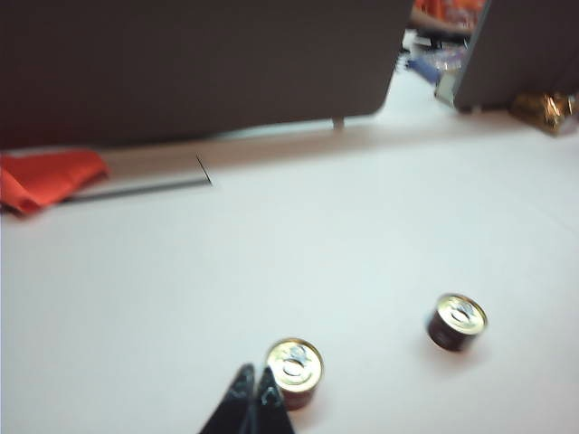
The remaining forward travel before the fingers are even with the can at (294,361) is 20.3 cm.
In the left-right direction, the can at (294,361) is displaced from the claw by 0.5 cm to the right.
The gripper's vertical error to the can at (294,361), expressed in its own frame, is 22.0 cm down.
